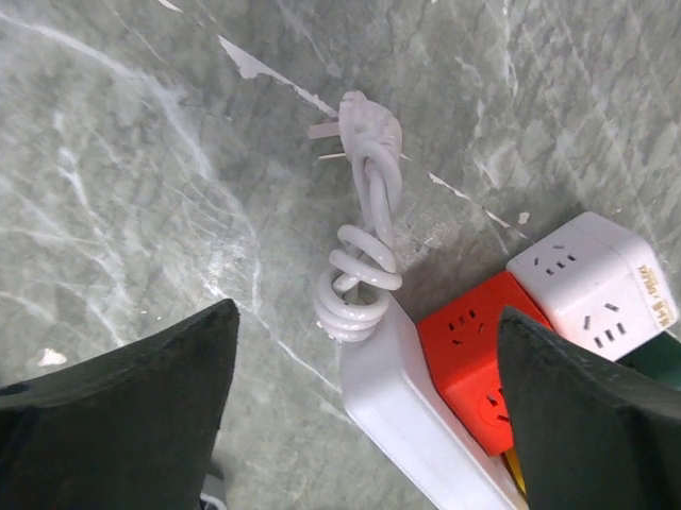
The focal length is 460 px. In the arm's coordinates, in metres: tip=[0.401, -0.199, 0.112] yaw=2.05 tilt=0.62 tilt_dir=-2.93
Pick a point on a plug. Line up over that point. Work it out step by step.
Plug: pixel (368, 122)
Going straight down, the gripper lands at: (353, 270)
Offset right in the picture ≈ 0.009 m
Offset up in the picture ≈ 0.058 m
Picture right, in the arm's axes = (cos(yaw), sin(yaw)) = (cos(2.05), sin(2.05)) = (-0.461, 0.887)
Picture up, in the arm's axes = (-sin(yaw), cos(yaw)) = (-0.887, -0.461)
Move = offset right * picture right + offset up * picture up = 0.009 * (-0.461, 0.887) + 0.058 * (-0.887, -0.461) = (-0.056, -0.019) m
Goal = tip + move = (0.401, -0.199) + (-0.056, -0.019) = (0.345, -0.218) m
Distance to move = sqrt((-0.056)^2 + (-0.019)^2) = 0.059 m
Lined up before moving (within 0.02 m)? 0.059 >= 0.02, so no
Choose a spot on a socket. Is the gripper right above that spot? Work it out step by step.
Socket: pixel (404, 414)
Going straight down, the gripper lands at: (353, 270)
Offset right in the picture ≈ 0.017 m
Offset up in the picture ≈ -0.055 m
Picture right, in the arm's axes = (cos(yaw), sin(yaw)) = (cos(2.05), sin(2.05)) = (-0.461, 0.887)
Picture up, in the arm's axes = (-sin(yaw), cos(yaw)) = (-0.887, -0.461)
Move = offset right * picture right + offset up * picture up = 0.017 * (-0.461, 0.887) + (-0.055) * (-0.887, -0.461) = (0.041, 0.040) m
Goal = tip + move = (0.401, -0.199) + (0.041, 0.040) = (0.442, -0.159) m
Distance to move = sqrt(0.041^2 + 0.040^2) = 0.057 m
Lined up (within 0.02 m)? 0.057 >= 0.02, so no
